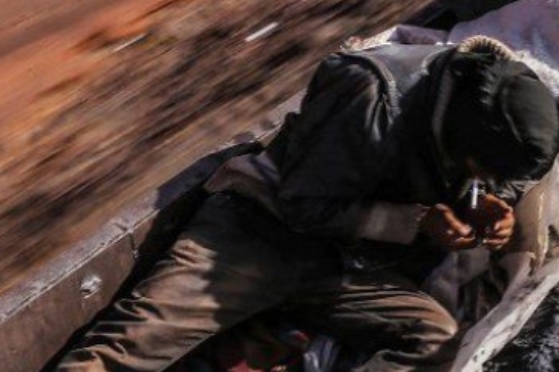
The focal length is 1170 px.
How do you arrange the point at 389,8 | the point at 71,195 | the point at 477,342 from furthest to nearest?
the point at 389,8
the point at 71,195
the point at 477,342

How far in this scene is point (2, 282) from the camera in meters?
4.52

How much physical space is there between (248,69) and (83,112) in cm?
81

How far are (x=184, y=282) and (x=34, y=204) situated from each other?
1182 millimetres

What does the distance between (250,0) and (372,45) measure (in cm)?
165

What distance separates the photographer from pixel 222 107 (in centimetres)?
541

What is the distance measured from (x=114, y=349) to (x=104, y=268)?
0.33m

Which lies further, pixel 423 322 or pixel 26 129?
pixel 26 129

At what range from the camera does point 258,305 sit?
4.08 metres

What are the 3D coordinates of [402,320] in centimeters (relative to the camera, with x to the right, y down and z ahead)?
(42, 46, 399)

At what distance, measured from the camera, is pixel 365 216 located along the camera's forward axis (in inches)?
156

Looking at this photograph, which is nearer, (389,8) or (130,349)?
(130,349)

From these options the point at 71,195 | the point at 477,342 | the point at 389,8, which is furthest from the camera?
the point at 389,8

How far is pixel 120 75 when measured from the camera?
18.7ft

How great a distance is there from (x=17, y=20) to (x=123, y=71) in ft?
2.48

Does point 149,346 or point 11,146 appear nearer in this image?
point 149,346

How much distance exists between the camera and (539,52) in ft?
15.9

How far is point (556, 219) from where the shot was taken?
165 inches

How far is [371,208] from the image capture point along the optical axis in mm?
3961

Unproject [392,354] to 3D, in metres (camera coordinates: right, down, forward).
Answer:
(0.38, 0.57, 3.90)

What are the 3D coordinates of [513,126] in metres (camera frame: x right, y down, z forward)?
(0.72, -0.18, 3.58)

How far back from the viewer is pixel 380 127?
12.6ft

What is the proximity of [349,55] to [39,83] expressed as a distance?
7.07 feet
